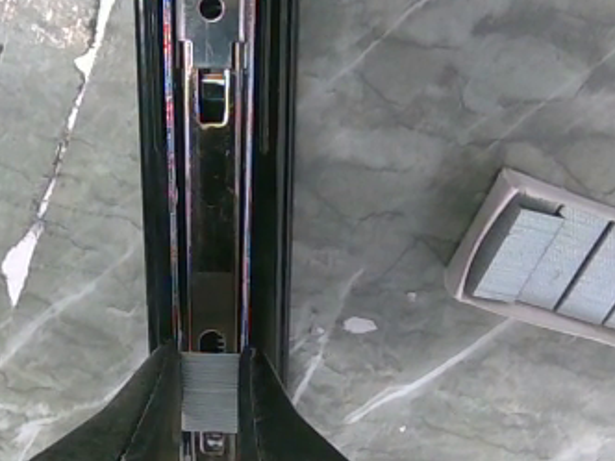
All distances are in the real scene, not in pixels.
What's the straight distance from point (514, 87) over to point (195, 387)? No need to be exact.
93 mm
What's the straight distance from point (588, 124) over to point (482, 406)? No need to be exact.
81 mm
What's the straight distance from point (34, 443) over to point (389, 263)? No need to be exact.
115 mm
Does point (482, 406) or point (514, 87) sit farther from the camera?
Point (482, 406)
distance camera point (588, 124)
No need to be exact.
168 mm
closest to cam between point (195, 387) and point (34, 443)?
Point (195, 387)
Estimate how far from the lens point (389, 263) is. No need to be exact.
182 mm
